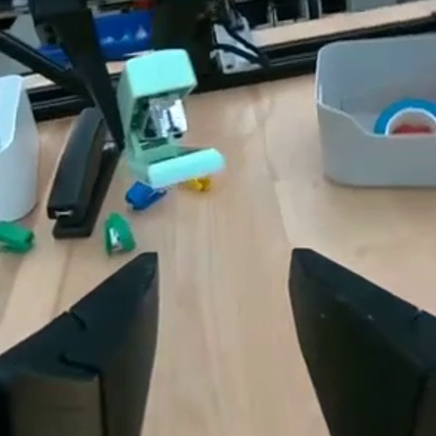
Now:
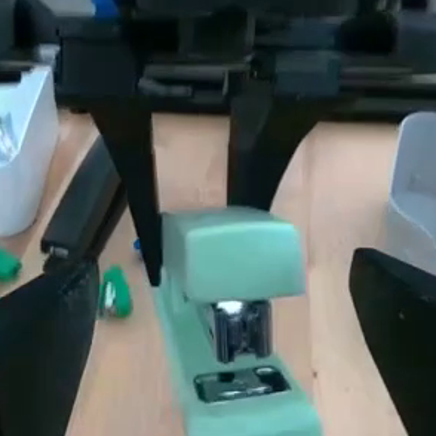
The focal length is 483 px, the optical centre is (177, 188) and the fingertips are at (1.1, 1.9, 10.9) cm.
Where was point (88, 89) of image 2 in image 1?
[53, 9]
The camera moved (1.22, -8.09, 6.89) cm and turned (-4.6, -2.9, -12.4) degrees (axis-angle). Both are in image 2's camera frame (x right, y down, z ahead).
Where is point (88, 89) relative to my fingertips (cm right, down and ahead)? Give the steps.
Match in image 1: (53, 9)
Lens distortion: small
Corrected for the turn = (53, 9) rotated by (4.6, 2.9, 12.4) degrees = (121, -55)
Shift in y = -55 − 89 = -144 px
Pixels from centre = -55 − 188 = -243 px
Depth = (focal length × move down − pixels from centre × move ahead) / shift = (483 × (-8.09) − (-243) × 6.89) / (-144) = (-3907.47 − (-1674.27)) / (-144) = -2233.2 / (-144) = 15.5 cm
Right of the camera = (x − centre x) × depth / focal length = (88 − 177) × 15.5 / 483 = -2.9 cm
Down from the camera = (y − centre y) × depth / focal length = (89 − 188) × 15.5 / 483 = -3.2 cm
From the fingertips = (right, down, depth) − fingertips = (-2.9, -3.2, 15.5) − (1.1, 1.9, 10.9) = (-4.0, -5.1, 4.6) cm
Between the fingers? no
